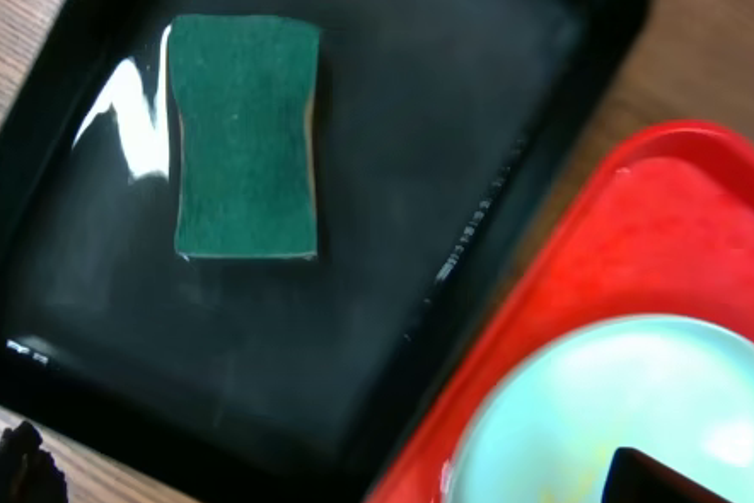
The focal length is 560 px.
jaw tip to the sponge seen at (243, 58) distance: 164mm
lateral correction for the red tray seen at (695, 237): 171mm right
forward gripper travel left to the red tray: 174mm
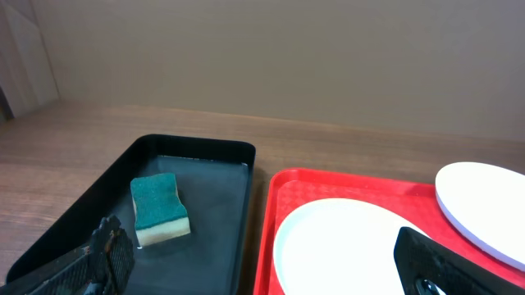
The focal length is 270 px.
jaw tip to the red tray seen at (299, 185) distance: 309mm
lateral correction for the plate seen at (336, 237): 87mm right
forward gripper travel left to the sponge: 158mm
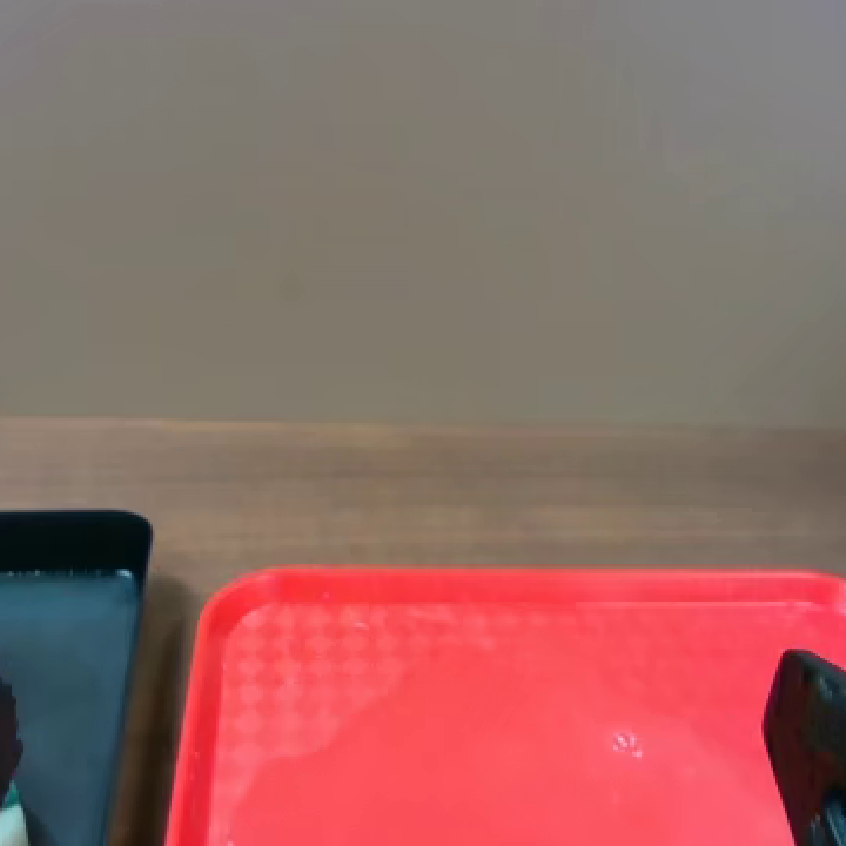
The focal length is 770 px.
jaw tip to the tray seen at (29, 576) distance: 380mm
